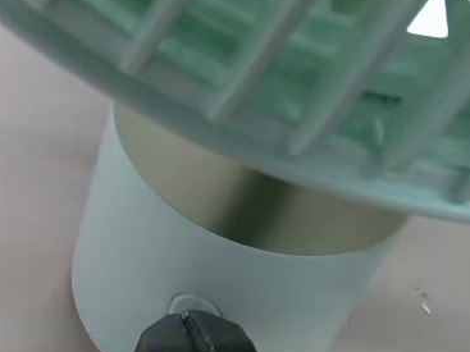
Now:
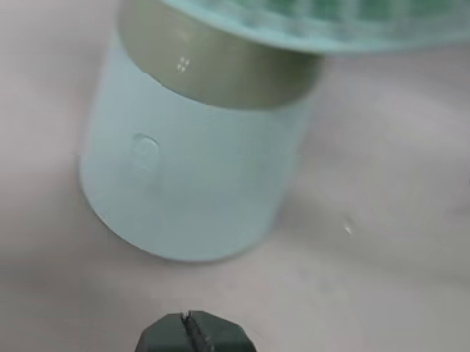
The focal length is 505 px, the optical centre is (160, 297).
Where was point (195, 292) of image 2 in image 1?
out of view
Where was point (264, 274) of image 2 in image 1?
out of view
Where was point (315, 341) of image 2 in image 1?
out of view
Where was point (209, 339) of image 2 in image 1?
on the gripper
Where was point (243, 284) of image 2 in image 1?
out of view
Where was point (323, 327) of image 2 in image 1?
out of view
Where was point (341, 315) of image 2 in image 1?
out of view
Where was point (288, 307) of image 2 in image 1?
out of view
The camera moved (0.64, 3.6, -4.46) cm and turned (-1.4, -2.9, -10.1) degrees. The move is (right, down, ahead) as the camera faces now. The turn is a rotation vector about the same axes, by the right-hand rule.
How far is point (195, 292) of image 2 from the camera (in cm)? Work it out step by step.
Match in image 1: out of view, so can't triangulate
Depth ~ 17.2 cm
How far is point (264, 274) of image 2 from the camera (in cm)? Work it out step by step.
Match in image 1: out of view, so can't triangulate
Depth ~ 18.0 cm
